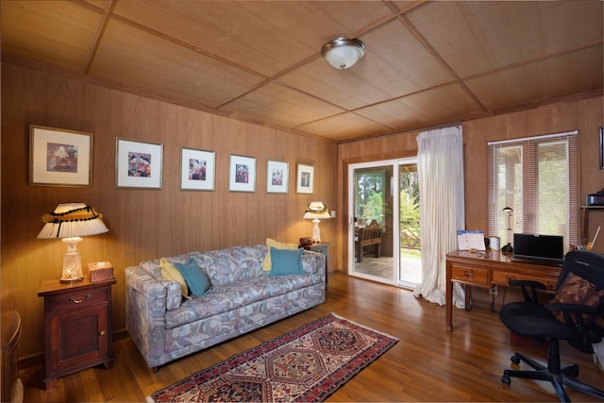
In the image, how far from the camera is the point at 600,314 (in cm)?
187

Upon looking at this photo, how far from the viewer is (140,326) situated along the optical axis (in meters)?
2.46

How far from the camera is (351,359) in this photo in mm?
2498

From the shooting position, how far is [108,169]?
283cm

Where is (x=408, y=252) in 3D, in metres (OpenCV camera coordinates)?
(1.74, 0.84, 4.58)

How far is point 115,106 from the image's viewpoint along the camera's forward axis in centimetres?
286

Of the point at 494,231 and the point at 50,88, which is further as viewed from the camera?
the point at 494,231

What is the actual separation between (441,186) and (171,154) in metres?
3.57

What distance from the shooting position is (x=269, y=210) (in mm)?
4324

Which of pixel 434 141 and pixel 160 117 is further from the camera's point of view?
pixel 434 141

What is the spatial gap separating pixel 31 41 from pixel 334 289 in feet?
14.3

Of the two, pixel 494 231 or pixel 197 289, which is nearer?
pixel 197 289

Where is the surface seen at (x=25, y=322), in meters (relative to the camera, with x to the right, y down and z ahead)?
(-2.41, 1.05, 2.44)

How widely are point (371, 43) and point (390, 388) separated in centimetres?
261

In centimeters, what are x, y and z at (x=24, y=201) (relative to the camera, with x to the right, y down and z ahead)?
(-239, 0, 240)

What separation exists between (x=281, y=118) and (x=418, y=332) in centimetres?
316

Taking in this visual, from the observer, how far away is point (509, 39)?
6.63 ft

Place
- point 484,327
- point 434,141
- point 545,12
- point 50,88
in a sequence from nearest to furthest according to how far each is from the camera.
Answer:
point 545,12 < point 50,88 < point 484,327 < point 434,141

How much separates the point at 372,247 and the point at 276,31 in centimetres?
402

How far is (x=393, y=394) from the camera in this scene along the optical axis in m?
2.07

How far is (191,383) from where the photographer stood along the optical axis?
7.12 ft

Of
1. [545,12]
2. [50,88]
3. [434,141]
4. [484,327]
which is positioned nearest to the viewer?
[545,12]

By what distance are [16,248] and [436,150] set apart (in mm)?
4777
